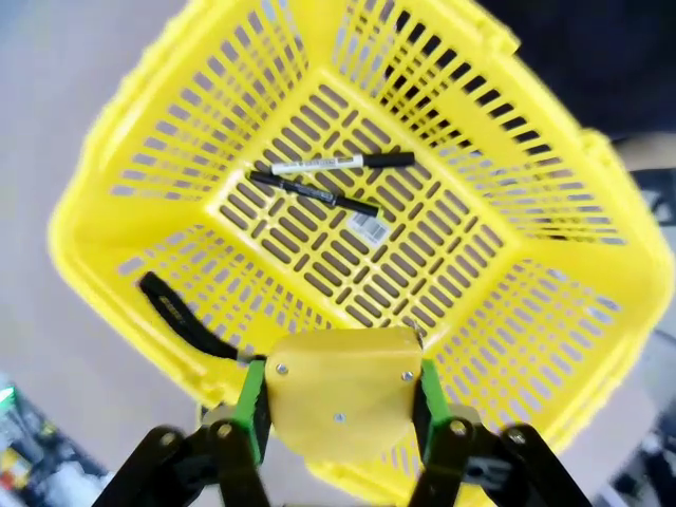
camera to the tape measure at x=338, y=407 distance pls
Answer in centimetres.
The camera is 12.8 cm from the tape measure at x=338, y=407.

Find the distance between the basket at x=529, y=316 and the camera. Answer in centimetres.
Its depth is about 30.8 cm.

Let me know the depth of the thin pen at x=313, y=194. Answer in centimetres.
About 35.1 cm.

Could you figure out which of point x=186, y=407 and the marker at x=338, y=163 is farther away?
Point x=186, y=407 is more distant.

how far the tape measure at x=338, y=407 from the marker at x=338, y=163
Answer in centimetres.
They're about 26.3 cm apart.

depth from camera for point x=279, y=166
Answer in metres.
0.350 m or so.

